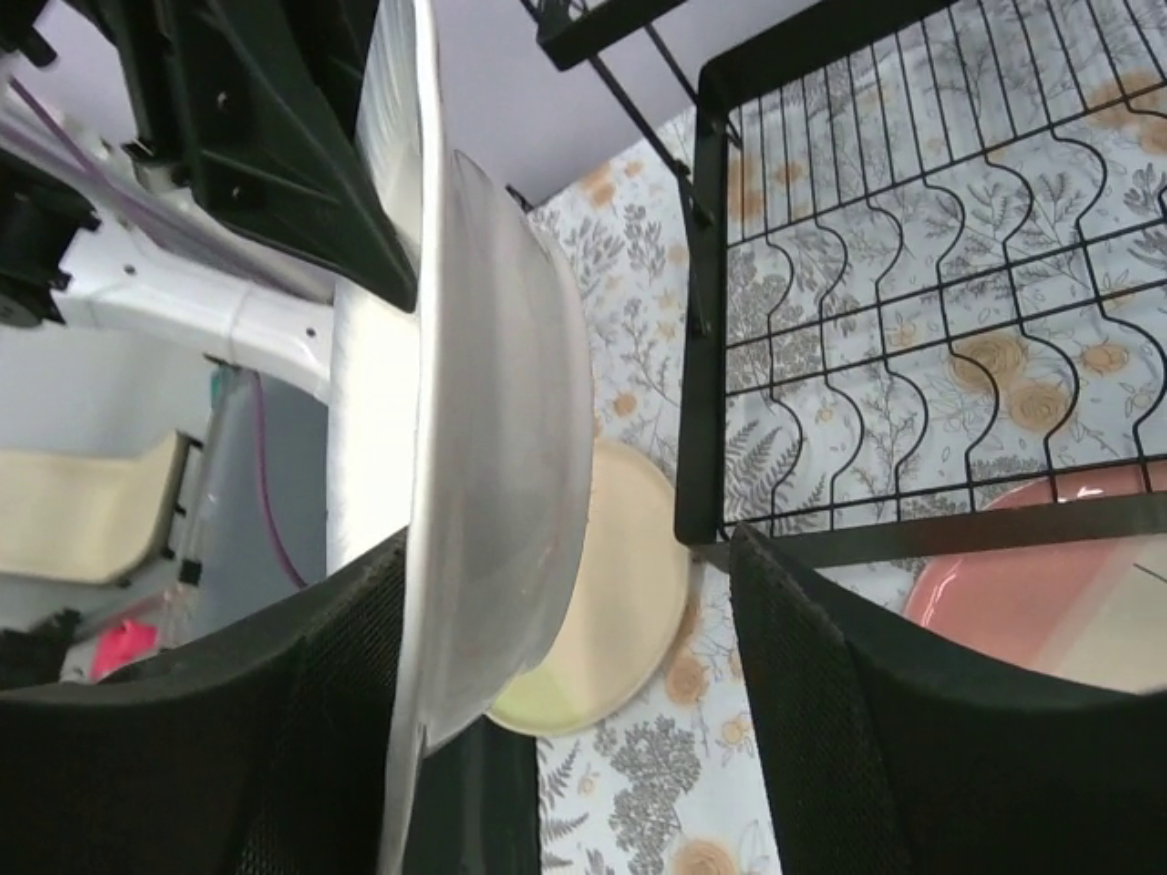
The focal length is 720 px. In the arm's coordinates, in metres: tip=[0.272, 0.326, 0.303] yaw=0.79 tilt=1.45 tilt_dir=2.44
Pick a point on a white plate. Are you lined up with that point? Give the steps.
White plate: at (493, 438)
Where the gripper would land if it went straight down: (907, 738)
Offset right in the image: about 0.004 m
Offset up in the image: about 0.006 m
Image right, in the arm's axes = (cos(yaw), sin(yaw)) = (cos(0.79), sin(0.79)) = (0.704, 0.710)
Image up, in the arm's axes = (-sin(yaw), cos(yaw)) = (-0.710, 0.704)
Move = offset right * image right + offset up * image up = 0.004 * (0.704, 0.710) + 0.006 * (-0.710, 0.704) = (-0.001, 0.007) m
New position = tip + move = (0.272, 0.326) + (-0.001, 0.007) = (0.271, 0.333) m
Length of the move = sqrt((-0.001)^2 + 0.007^2) = 0.007 m
Lined up (within 0.02 m)? 0.007 < 0.02, so yes
